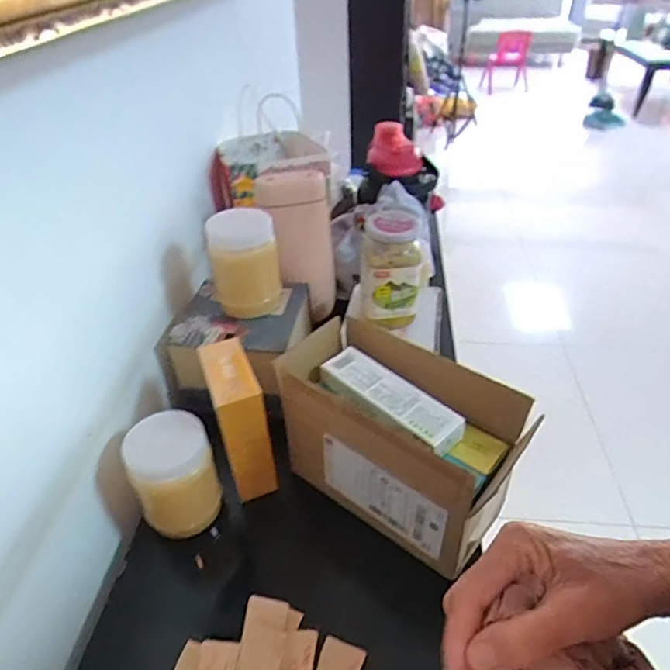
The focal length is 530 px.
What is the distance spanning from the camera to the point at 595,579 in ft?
0.922

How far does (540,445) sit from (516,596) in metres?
1.787

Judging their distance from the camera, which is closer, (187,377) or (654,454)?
(187,377)

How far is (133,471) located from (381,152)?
618 millimetres

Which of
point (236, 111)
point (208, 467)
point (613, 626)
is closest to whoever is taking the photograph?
point (613, 626)

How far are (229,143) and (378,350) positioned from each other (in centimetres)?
46.1

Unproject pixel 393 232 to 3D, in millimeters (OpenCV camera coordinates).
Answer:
(62, -110, 568)

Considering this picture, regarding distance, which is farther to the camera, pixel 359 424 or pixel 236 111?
pixel 236 111

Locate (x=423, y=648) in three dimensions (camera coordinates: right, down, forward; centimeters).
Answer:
(9.6, 34.0, 57.7)

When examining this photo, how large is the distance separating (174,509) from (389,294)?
0.309 metres

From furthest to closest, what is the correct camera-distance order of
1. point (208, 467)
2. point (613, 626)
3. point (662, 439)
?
point (662, 439) > point (208, 467) > point (613, 626)

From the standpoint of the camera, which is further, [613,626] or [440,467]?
[440,467]

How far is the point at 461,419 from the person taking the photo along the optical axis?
448mm

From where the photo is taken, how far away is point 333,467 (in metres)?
0.491

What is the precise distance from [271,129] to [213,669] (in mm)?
686

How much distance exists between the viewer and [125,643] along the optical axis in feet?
1.550

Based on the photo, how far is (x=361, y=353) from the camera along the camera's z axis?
1.695 feet

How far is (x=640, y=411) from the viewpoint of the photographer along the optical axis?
159.3cm

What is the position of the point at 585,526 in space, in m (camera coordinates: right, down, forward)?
(0.648, 0.496, 1.376)

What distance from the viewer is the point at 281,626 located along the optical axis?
1.395 feet

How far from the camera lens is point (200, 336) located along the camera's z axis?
1.903 ft

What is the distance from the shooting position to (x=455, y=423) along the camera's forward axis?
44.7 centimetres

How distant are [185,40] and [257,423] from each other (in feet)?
1.991
